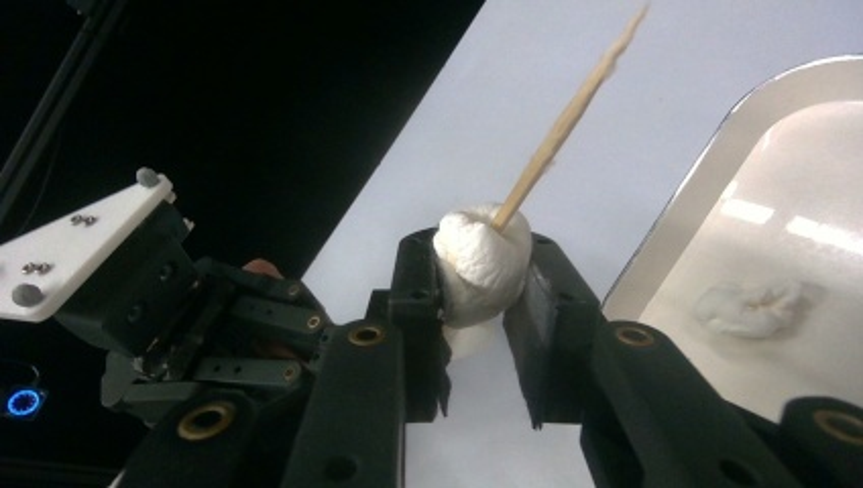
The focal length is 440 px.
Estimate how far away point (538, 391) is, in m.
0.082
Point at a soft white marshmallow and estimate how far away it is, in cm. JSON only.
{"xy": [483, 255], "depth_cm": 8.8}
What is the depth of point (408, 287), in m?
0.081
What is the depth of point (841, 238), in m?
0.157
